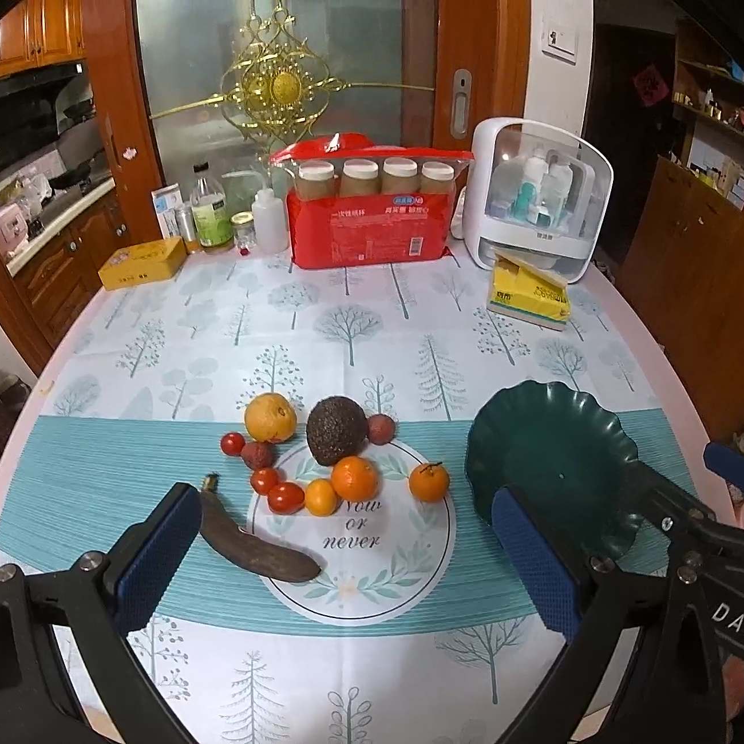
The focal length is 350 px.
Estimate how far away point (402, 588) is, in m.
0.273
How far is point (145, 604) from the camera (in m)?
0.067
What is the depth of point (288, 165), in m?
0.439
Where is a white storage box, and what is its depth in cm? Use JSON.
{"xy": [540, 194], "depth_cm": 48.8}
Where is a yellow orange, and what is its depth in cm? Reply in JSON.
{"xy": [269, 418], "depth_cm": 34.2}
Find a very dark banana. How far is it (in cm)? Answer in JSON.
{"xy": [253, 541], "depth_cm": 27.7}
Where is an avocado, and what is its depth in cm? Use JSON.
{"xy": [337, 429], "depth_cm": 32.9}
